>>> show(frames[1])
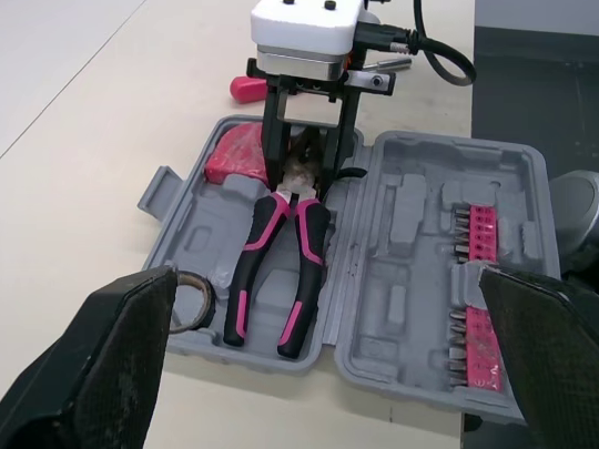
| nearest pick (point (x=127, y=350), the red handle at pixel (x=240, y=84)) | point (x=127, y=350) |
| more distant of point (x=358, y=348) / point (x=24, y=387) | point (x=358, y=348) |
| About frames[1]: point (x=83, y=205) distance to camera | 33.4 centimeters |
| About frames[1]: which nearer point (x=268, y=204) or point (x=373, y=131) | point (x=268, y=204) |
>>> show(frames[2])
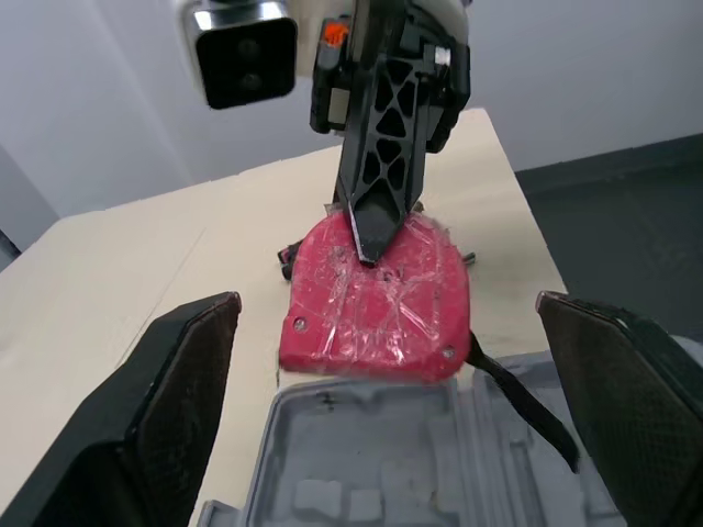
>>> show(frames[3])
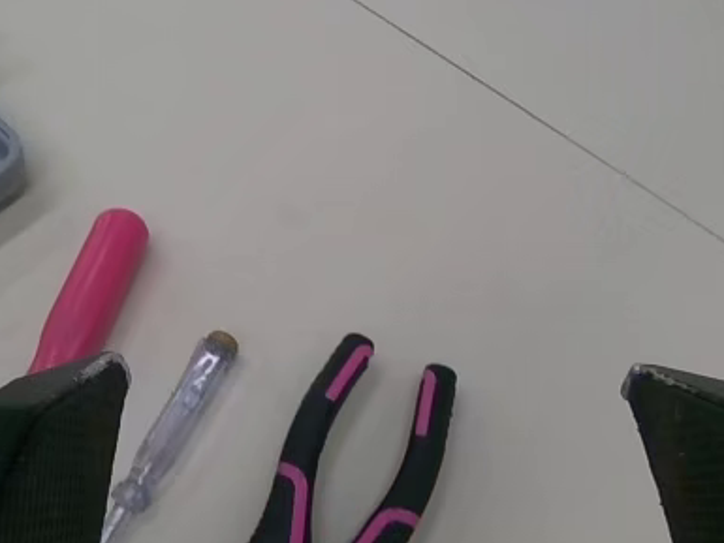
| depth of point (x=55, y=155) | 31.6 centimeters |
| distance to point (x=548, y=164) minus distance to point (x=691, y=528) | 26.2 centimeters |
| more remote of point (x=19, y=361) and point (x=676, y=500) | point (x=19, y=361) |
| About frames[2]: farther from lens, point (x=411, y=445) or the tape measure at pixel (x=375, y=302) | point (x=411, y=445) |
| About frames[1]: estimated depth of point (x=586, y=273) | 35.1 centimeters |
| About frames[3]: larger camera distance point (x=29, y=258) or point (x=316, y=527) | point (x=29, y=258) |
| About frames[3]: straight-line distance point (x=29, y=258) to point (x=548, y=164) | 23.1 centimeters |
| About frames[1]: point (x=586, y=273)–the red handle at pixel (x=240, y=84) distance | 33.1 centimeters |
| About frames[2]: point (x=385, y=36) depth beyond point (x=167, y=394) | 7.9 centimeters |
